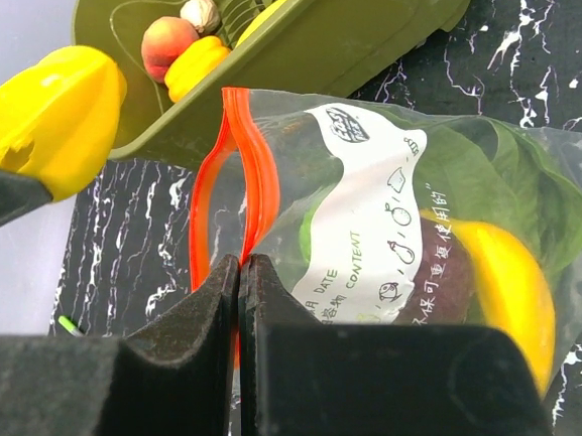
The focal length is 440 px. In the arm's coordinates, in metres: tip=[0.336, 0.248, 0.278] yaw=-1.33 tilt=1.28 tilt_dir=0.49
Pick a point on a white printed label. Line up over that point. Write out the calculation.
White printed label: pixel (355, 284)
Going straight down, the gripper lands at: (459, 310)
Error right in the picture ≈ 0.020 m (as if seen from straight overhead; perspective puts the point's pixel left of the landing spot)
Error up in the picture ≈ -0.005 m (as if seen from straight overhead; perspective puts the point's pixel above the landing spot)
Picture right, in the arm's axes = (cos(yaw), sin(yaw)) = (cos(-1.33), sin(-1.33)) = (0.238, -0.971)
Picture up, in the arm's axes = (-sin(yaw), cos(yaw)) = (0.971, 0.238)
Move = error right * picture right + error up * picture up = 0.020 * (0.238, -0.971) + (-0.005) * (0.971, 0.238) = (0.000, -0.021) m
Target = tip + move = (0.336, 0.248) + (0.000, -0.021) = (0.336, 0.227) m
Length of the move = sqrt(0.000^2 + (-0.021)^2) = 0.021 m
Lined up to begin with (within 0.02 m)? 0.021 >= 0.02, so no
